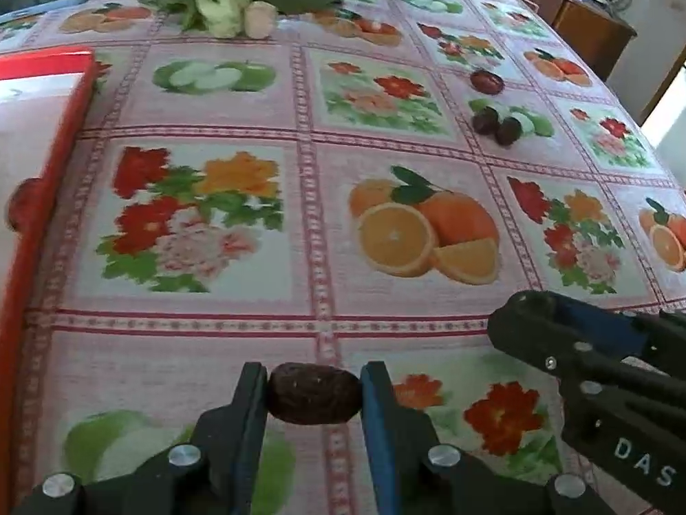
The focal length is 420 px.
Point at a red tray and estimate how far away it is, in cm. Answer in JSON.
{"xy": [42, 177], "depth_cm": 15.9}
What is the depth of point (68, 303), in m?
0.161
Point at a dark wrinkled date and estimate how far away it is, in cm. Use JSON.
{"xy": [314, 395], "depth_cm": 11.1}
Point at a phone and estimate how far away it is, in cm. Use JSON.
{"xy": [21, 1], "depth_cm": 31.0}
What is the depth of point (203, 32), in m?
0.306
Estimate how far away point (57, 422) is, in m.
0.133
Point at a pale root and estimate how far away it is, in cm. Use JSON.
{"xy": [259, 20], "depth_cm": 29.5}
